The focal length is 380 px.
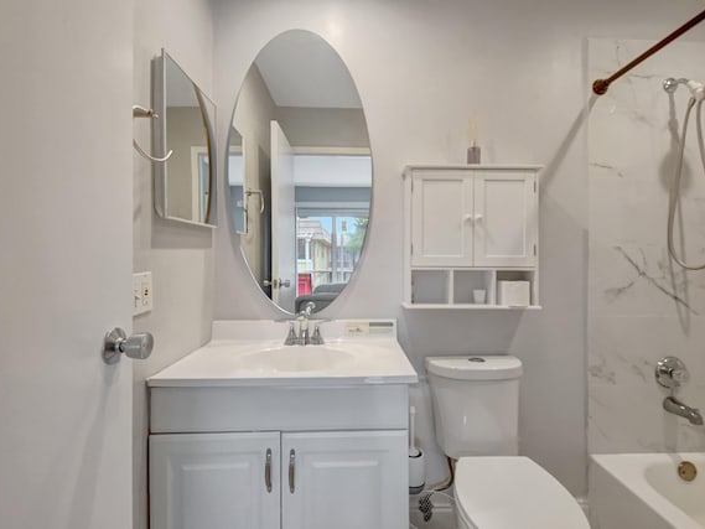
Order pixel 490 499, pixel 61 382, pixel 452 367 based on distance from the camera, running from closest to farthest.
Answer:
1. pixel 61 382
2. pixel 490 499
3. pixel 452 367

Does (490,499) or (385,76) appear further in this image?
(385,76)

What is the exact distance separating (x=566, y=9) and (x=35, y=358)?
218 centimetres

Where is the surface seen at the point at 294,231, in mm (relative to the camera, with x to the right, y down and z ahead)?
(-250, -146, 1654)

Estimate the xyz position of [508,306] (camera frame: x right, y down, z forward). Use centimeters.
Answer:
(63, 17, 148)

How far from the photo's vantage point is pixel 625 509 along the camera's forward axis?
135 centimetres

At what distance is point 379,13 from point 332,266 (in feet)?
3.67

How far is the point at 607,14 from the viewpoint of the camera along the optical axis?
1.63 meters

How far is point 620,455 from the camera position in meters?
1.59

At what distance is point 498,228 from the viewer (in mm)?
1490

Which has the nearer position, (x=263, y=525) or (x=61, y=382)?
(x=61, y=382)

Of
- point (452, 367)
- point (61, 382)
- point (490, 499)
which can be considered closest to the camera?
point (61, 382)

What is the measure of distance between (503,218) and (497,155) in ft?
1.11

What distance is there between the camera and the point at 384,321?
1.62m

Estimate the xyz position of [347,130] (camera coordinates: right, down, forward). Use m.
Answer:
(-0.02, -0.58, 1.64)

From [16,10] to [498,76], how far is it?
1641 millimetres

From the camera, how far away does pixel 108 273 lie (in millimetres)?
725

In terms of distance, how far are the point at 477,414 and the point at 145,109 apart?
1.49 meters

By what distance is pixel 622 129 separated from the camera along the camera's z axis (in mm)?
1613

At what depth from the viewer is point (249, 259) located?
5.43 ft

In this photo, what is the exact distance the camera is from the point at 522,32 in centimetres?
164

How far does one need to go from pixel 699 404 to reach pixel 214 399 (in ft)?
6.59

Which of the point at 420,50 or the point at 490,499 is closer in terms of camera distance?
the point at 490,499
